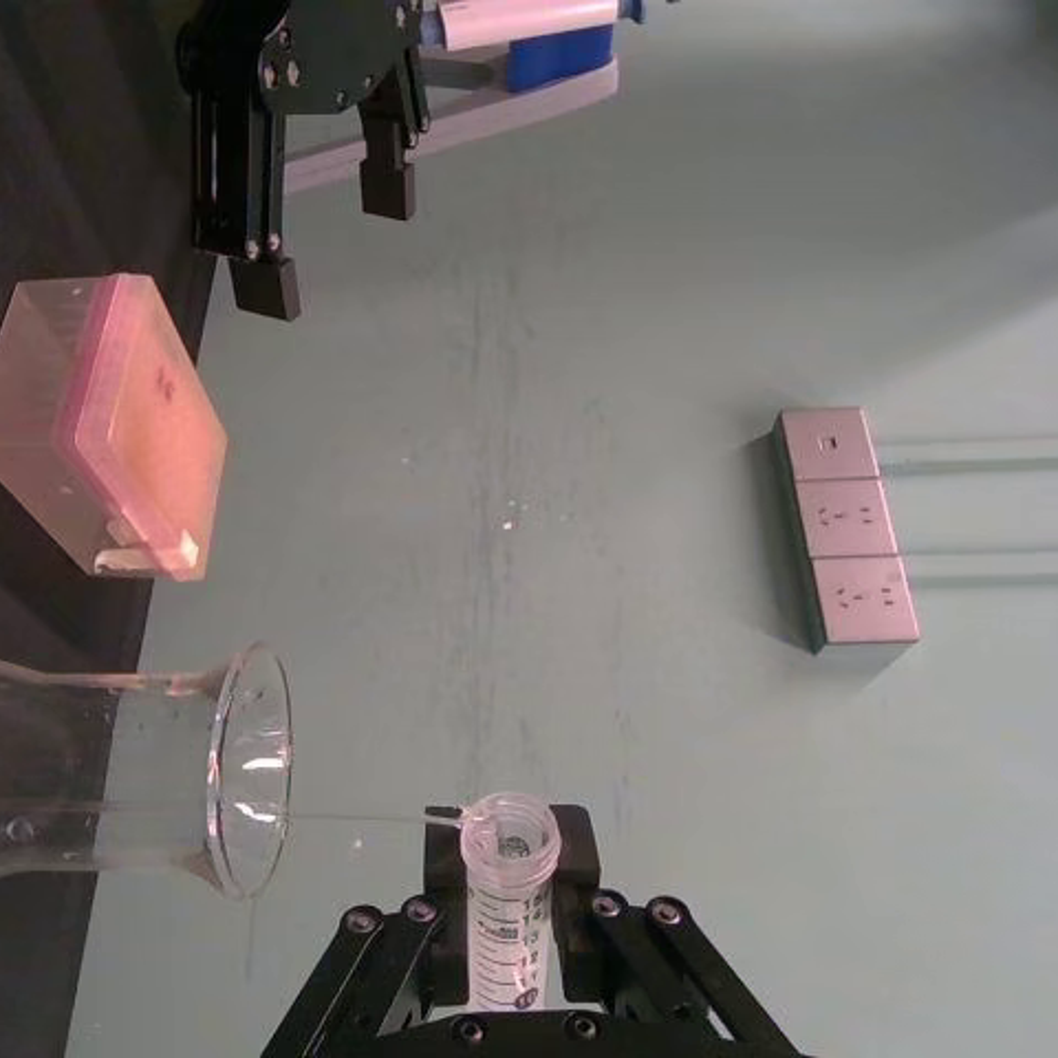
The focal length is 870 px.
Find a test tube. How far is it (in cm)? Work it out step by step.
Position in the image: (508, 827)
Endpoints: (468, 902), (549, 902)
Size in pixels = 549 − 468 = 81 px
Real size ≈ 1.4 cm
Depth = focal length × real size / size in pixels = 870 × 1.4 / 81 = 15.0 cm
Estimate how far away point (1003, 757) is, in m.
0.743
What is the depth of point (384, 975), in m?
0.119
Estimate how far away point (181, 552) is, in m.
0.380
